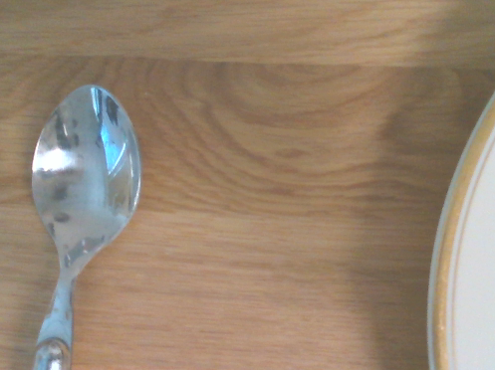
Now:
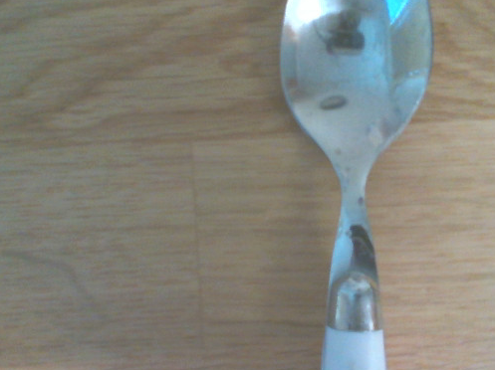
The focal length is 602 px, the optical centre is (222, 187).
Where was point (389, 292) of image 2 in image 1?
[76, 331]
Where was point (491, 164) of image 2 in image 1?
[162, 245]
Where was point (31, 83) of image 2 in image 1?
out of view
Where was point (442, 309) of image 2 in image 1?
[112, 347]
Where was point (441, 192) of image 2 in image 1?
[123, 261]
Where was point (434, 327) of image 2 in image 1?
[105, 360]
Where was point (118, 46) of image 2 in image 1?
out of view
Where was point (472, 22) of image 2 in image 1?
[162, 139]
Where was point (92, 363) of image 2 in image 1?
out of view
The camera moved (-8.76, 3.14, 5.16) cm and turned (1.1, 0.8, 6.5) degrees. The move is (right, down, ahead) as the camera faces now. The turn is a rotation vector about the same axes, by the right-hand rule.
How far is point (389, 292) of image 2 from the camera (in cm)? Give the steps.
Match in image 1: (76, 331)
Lens distortion: small
With the camera's turn undone = (76, 331) rotated by (-1.1, -0.8, -6.5) degrees = (84, 360)
Disparity in x = 84 - 389 = -305 px
Pixels from centre = 84 - 222 = -138 px
Depth = (focal length · move right - pixels from centre · move ahead) / disparity = (602 · (-8.76) - (-138) · 5.16) / (-305) = (-5273.52 - (-712.08)) / (-305) = -4561.44 / (-305) = 15.0 cm
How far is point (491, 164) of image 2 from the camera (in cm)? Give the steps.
Match in image 1: (162, 245)
Lens distortion: small
With the camera's turn undone = (162, 245) rotated by (-1.1, -0.8, -6.5) degrees = (161, 264)
Disparity in x = 161 - 491 = -330 px
Pixels from centre = 161 - 222 = -61 px
Depth = (focal length · move right - pixels from centre · move ahead) / disparity = (602 · (-8.76) - (-61) · 5.16) / (-330) = (-5273.52 - (-314.76)) / (-330) = -4958.76 / (-330) = 15.0 cm
